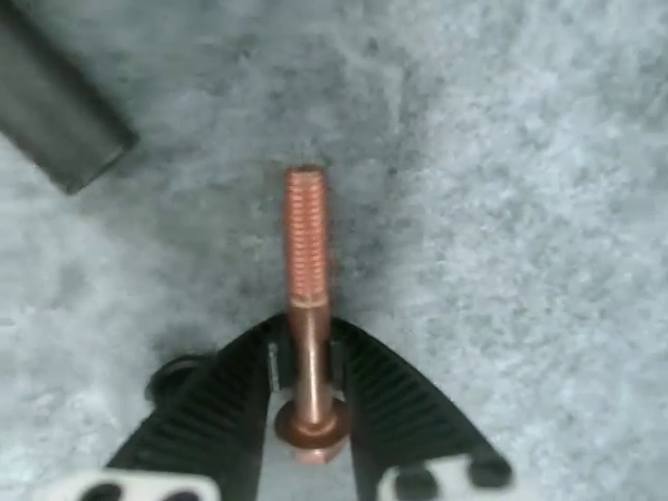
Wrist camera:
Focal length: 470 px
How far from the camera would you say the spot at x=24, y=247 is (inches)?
Approximately 4.6 inches

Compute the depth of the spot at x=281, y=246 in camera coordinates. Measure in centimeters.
Approximately 11.5 centimeters

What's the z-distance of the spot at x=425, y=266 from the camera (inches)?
Approximately 4.6 inches

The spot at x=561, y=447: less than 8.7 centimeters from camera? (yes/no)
No

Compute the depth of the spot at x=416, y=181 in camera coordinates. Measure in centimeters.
Approximately 10.8 centimeters

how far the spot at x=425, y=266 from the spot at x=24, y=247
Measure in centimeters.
Approximately 9.9 centimeters

